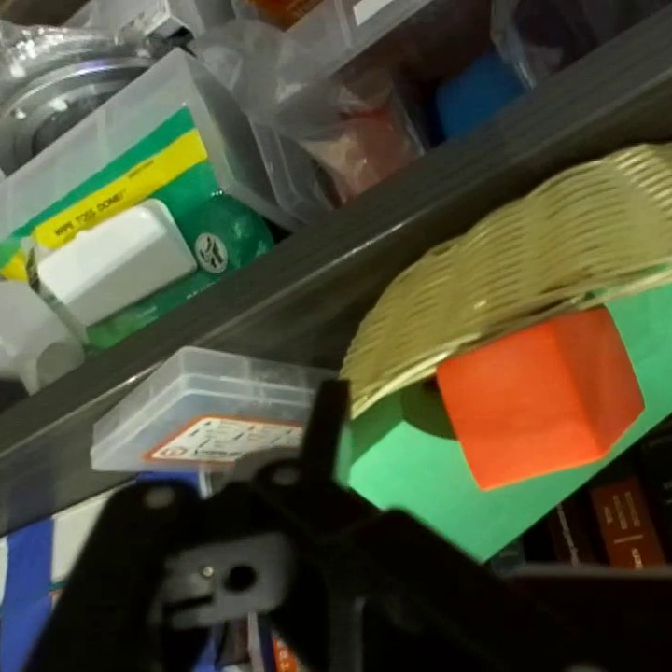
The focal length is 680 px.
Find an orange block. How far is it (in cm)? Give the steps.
Pixel: (540, 393)
Edges: (518, 332), (569, 468)
Size in pixels = √((569 - 518)² + (468 - 332)²) = 145 px
True size ≈ 3.7 cm
Distance from the camera = focal length · true size / size in pixels = 680 · 3.7 / 145 = 17.4 cm
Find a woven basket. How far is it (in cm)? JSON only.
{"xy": [657, 216], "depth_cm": 21.7}
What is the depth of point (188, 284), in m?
0.508
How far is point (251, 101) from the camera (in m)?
0.407
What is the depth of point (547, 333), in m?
0.175
